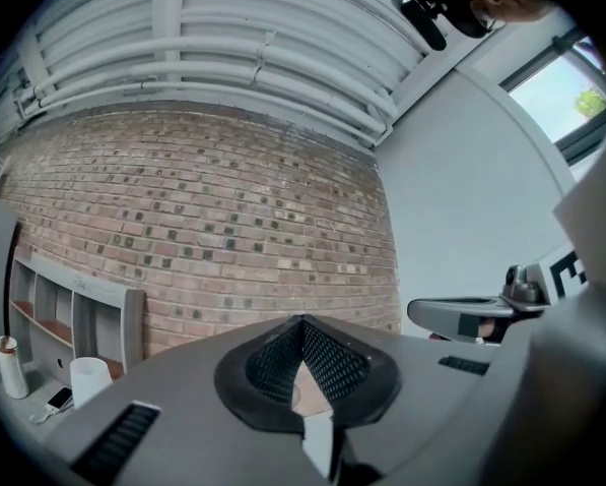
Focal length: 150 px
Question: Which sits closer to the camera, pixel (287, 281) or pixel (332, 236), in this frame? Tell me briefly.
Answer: Pretty sure it's pixel (287, 281).

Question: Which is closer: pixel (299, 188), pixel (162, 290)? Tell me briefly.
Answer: Pixel (162, 290) is nearer the lens.

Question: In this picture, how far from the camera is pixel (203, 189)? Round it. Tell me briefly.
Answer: Roughly 60 centimetres from the viewpoint.

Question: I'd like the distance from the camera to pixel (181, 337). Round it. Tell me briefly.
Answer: Roughly 42 centimetres from the viewpoint.

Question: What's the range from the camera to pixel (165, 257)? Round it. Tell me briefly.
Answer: Pixel (165, 257) sits about 48 centimetres away.

